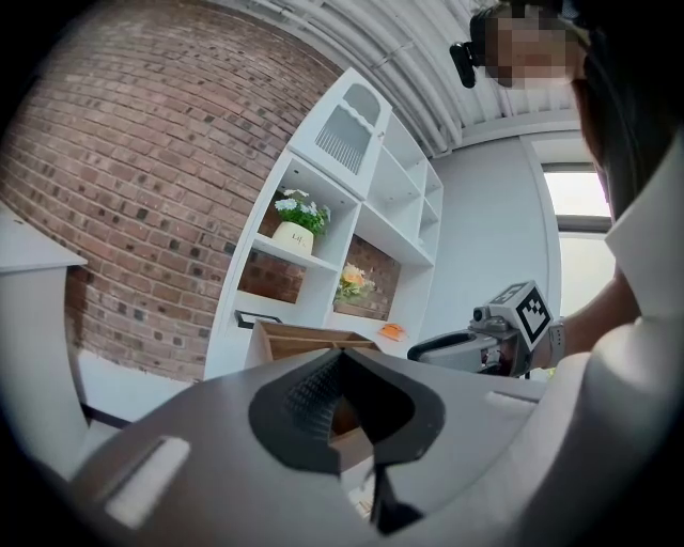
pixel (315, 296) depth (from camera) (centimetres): 54.5
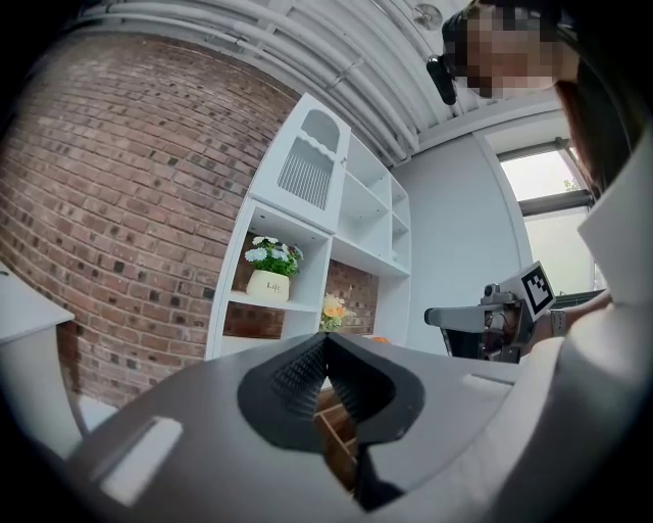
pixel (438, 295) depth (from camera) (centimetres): 102.6
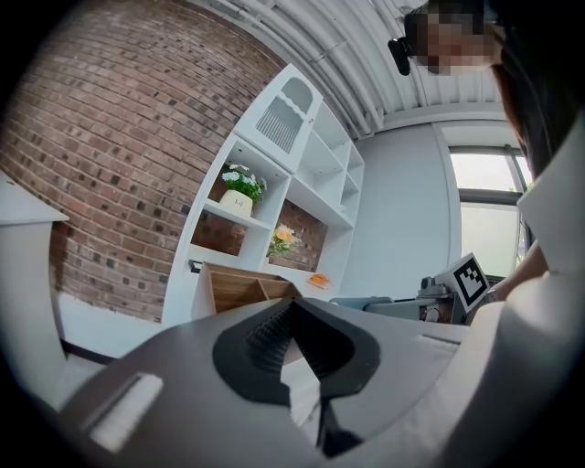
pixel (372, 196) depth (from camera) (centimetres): 133.5
